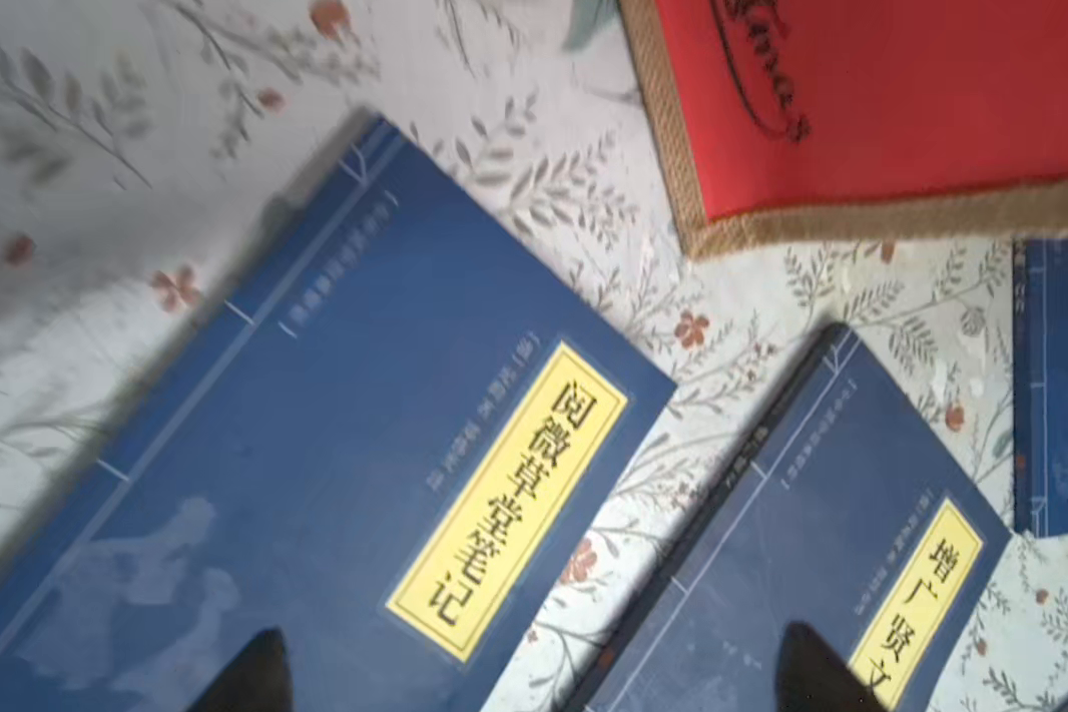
[request] Width of the yellow label at column 472, row 560 please. In centimeters, please. Round it.
[reply] 3 cm
